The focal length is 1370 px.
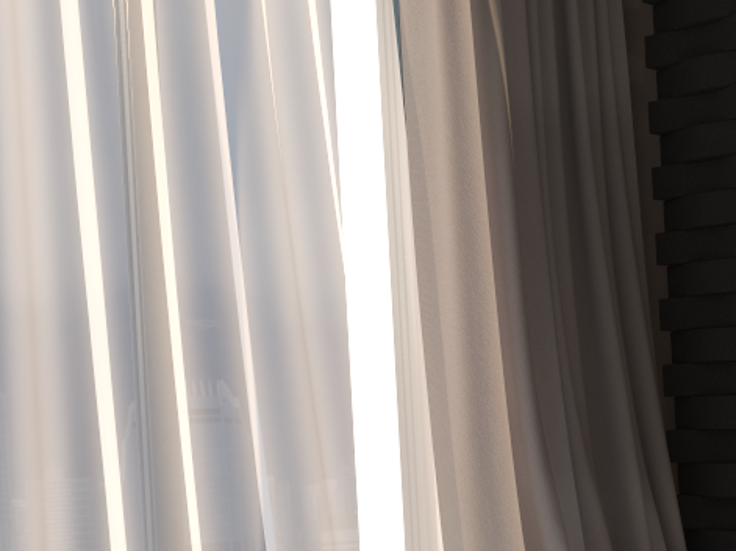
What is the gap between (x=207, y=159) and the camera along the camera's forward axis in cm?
301

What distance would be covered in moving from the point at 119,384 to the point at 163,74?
2.18 feet

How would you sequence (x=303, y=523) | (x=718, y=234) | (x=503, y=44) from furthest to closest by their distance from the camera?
(x=718, y=234), (x=503, y=44), (x=303, y=523)

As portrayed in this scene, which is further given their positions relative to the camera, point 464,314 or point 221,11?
point 464,314

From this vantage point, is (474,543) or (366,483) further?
(474,543)

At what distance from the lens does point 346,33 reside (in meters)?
3.39

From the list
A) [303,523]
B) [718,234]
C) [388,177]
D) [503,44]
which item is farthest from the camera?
[718,234]

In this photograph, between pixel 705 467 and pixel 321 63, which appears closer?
pixel 321 63

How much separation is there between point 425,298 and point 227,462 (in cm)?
75

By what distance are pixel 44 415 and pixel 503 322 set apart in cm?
133

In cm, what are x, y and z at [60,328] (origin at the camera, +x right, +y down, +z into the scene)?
(-57, 10, 274)

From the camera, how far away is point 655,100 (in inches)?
161

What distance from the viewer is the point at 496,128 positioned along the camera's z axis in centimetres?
366

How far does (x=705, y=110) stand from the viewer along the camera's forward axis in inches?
157

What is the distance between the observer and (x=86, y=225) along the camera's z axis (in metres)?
2.75

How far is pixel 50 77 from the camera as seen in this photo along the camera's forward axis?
2.76 m

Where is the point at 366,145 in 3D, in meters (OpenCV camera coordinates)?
(0.00, -0.31, 3.40)

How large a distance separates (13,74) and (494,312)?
1.37 meters

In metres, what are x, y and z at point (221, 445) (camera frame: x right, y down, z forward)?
(-0.31, 0.36, 3.01)

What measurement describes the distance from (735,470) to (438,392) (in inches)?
38.3

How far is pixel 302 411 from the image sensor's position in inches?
124

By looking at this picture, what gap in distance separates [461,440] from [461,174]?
0.69m

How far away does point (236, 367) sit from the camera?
2997 millimetres
